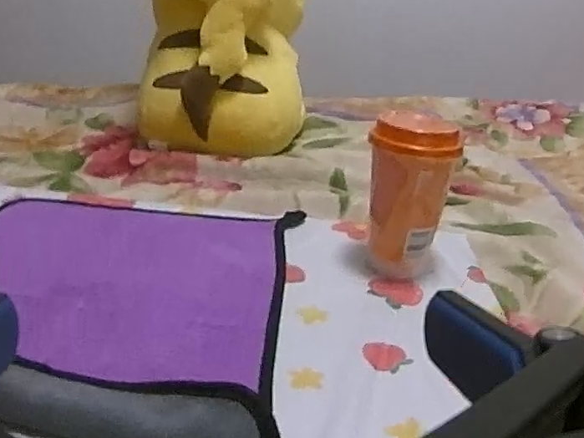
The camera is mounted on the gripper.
Q: Cropping steadily from the right border, which object starts losing pixels first: the yellow Pikachu plush at (219,89) or the orange cup at (413,149)?
A: the yellow Pikachu plush B: the orange cup
A: B
Q: For a narrow frame that holds only half the photo, right or left, which half should go in so the orange cup at (413,149) is included?
A: right B: left
A: A
